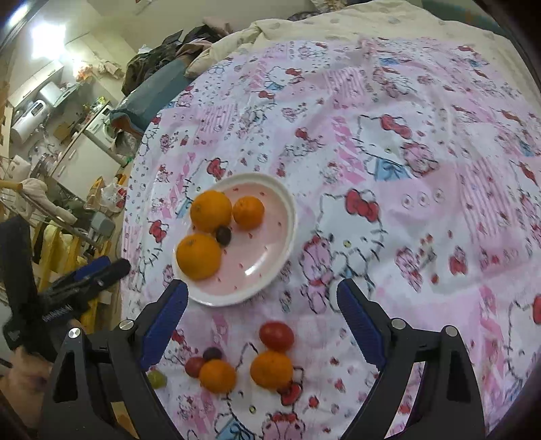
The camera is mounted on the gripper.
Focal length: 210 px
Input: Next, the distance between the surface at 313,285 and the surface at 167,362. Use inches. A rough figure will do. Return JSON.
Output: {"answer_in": 9}
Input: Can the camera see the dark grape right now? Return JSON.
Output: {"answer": true}
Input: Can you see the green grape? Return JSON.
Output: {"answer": true}
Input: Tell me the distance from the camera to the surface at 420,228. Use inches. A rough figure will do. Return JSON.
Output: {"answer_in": 7}
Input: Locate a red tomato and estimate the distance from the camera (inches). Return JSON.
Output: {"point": [276, 336], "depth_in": 7}
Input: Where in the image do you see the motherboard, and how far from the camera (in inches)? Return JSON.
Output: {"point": null, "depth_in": null}
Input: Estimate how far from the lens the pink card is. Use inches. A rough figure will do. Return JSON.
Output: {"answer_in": null}
